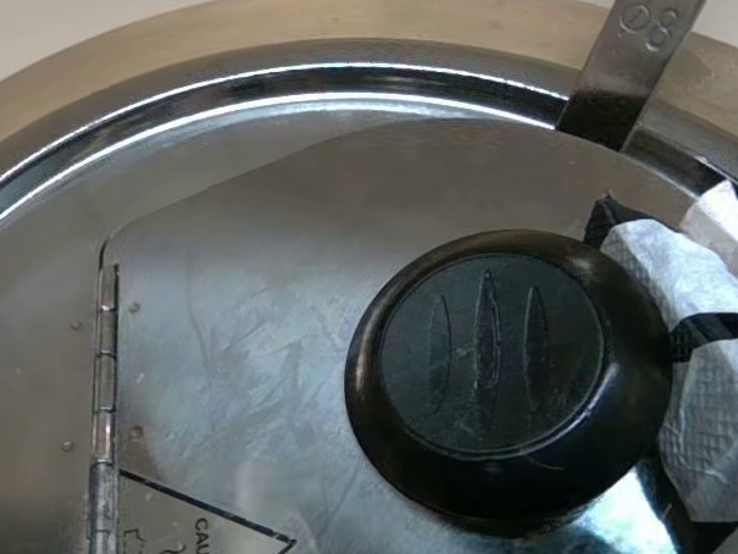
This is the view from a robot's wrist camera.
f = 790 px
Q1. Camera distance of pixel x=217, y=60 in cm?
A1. 20.9 centimetres

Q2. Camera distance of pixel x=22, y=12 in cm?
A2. 23.2 centimetres

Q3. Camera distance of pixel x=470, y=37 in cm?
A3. 21.7 centimetres

